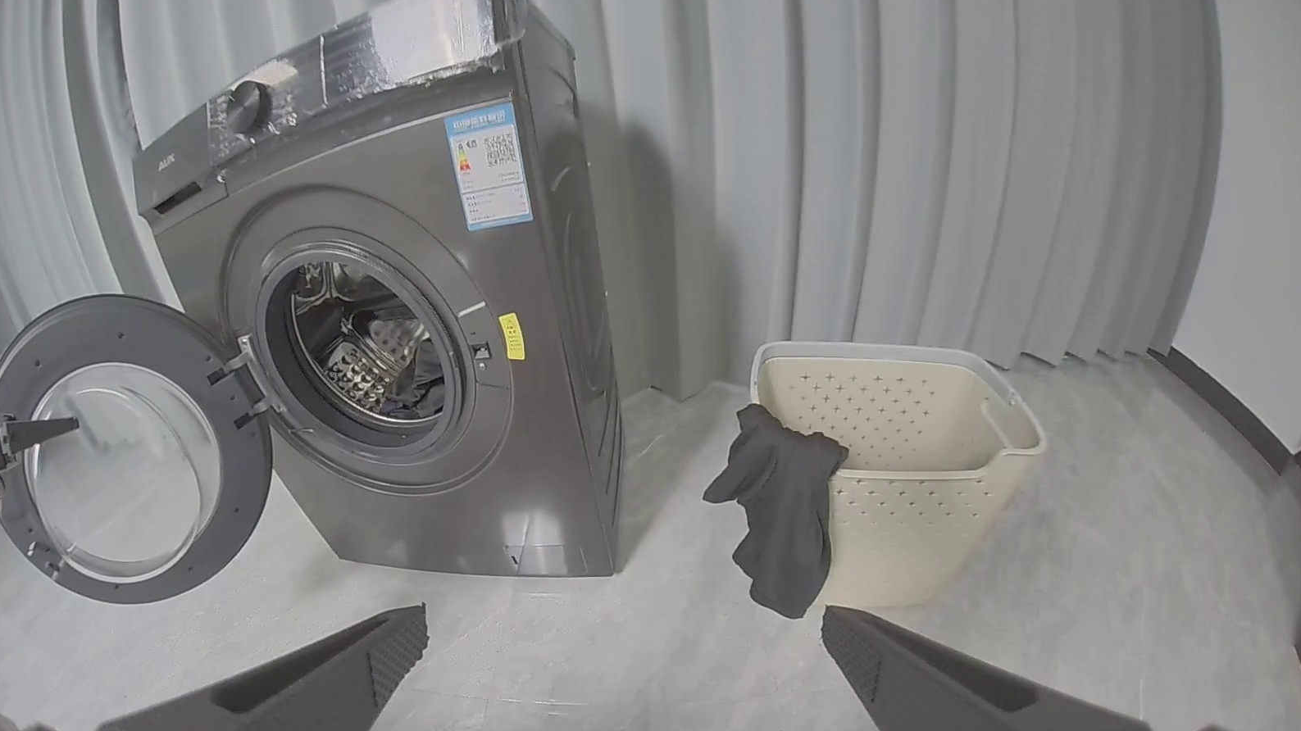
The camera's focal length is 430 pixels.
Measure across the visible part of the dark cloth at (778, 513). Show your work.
Physical span ≈ 14.9 cm
Opposite edges: (709, 484), (828, 534)
Span in pixels = √((828 − 709)² + (534 − 484)²) = 129 px
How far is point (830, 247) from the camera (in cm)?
91.4
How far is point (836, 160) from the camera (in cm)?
80.2
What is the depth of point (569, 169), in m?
0.515
